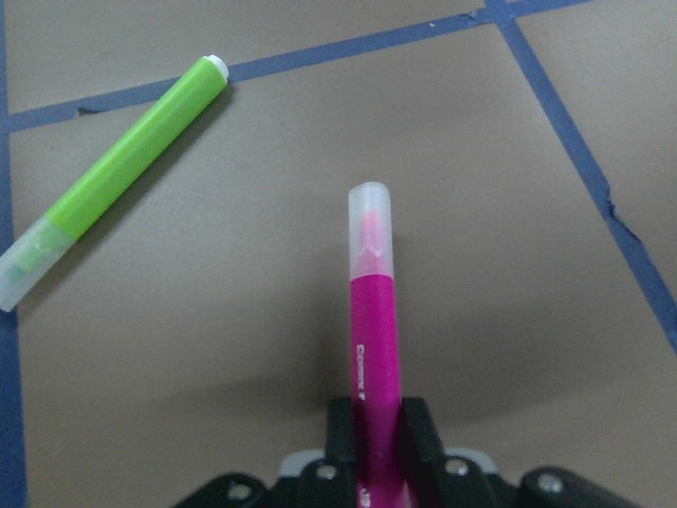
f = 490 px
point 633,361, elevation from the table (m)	0.00
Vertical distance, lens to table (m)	0.18
